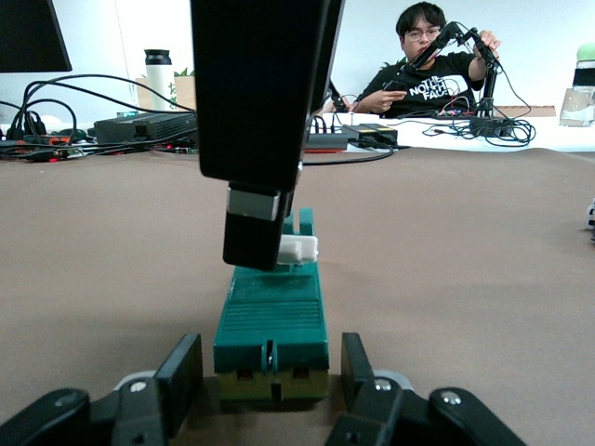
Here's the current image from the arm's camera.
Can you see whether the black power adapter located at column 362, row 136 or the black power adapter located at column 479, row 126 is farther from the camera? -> the black power adapter located at column 479, row 126
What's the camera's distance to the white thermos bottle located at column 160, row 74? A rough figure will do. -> 99 centimeters
